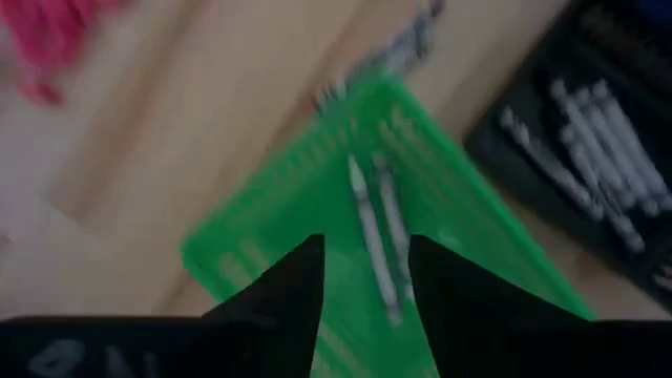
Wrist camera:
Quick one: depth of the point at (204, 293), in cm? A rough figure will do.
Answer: 20 cm
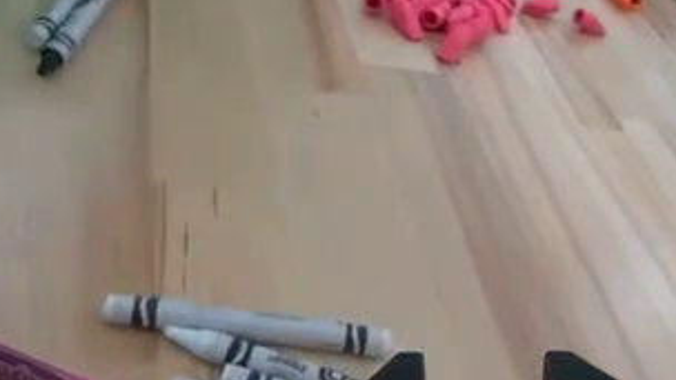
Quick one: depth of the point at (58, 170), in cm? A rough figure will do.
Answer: 25 cm
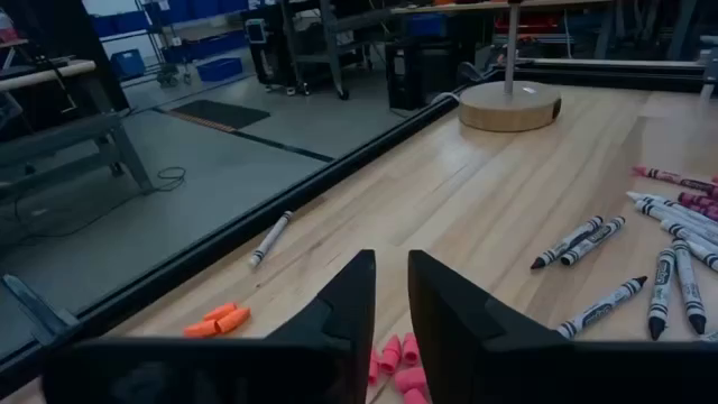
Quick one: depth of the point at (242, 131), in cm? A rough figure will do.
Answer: 321 cm
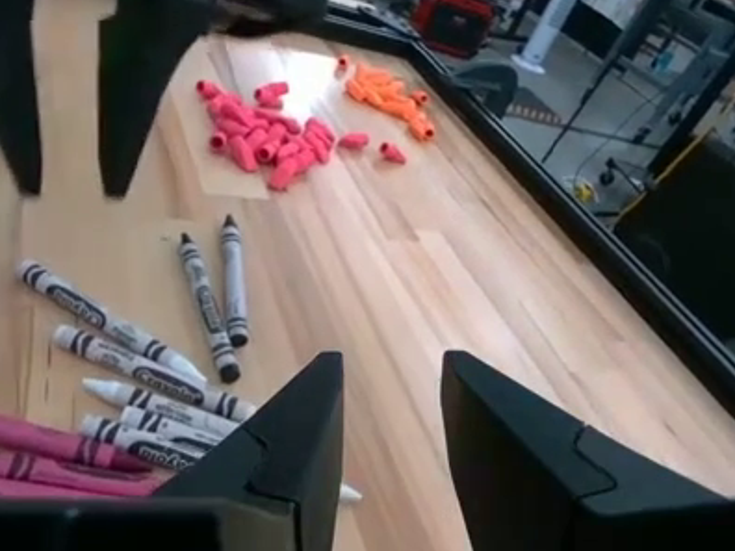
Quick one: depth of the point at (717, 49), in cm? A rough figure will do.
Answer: 310 cm
